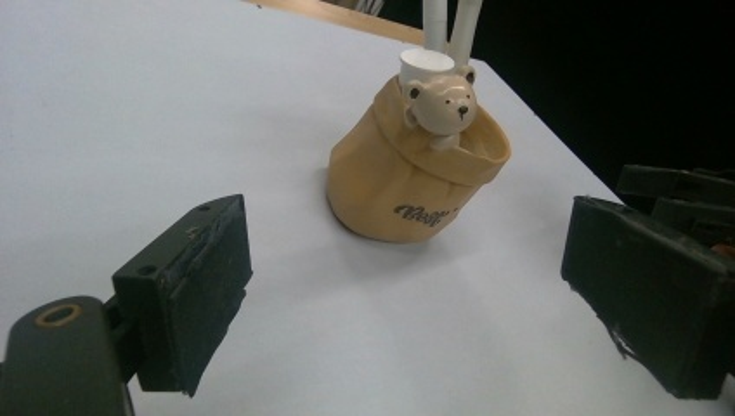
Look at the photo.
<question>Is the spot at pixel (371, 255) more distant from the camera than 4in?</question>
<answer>Yes</answer>
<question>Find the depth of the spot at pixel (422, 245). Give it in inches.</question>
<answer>Approximately 9.5in</answer>
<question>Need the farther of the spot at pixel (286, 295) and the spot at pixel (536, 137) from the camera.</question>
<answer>The spot at pixel (536, 137)</answer>
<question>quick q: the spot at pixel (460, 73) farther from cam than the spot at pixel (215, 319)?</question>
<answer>Yes</answer>
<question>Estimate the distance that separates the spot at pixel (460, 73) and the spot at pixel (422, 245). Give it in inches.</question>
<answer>Approximately 4.5in</answer>
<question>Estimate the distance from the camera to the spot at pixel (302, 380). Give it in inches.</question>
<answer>Approximately 5.9in</answer>
